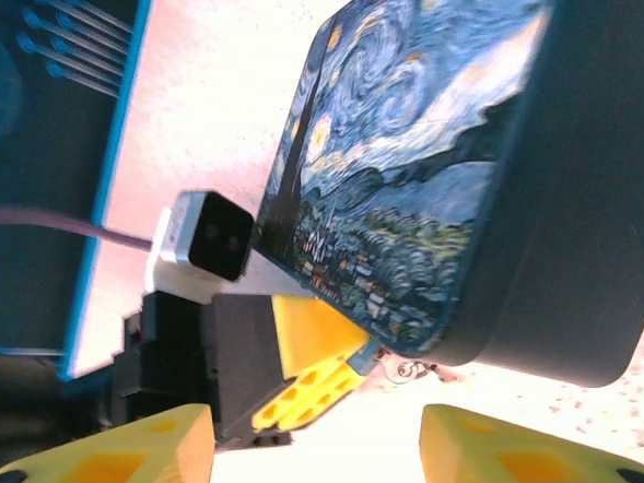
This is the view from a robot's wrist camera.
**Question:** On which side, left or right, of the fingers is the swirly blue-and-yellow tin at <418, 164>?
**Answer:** right

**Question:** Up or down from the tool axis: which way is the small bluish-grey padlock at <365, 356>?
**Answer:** down

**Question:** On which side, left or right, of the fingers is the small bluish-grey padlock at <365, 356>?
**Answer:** right

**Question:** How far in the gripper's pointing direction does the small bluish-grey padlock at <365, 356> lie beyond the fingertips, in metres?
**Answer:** ~0.070 metres

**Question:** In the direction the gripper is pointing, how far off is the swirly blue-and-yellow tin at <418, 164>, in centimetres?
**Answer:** ~4.8 centimetres

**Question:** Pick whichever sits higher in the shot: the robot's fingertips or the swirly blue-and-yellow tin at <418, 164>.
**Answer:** the swirly blue-and-yellow tin at <418, 164>

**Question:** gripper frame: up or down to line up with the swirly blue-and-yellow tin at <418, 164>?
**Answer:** up

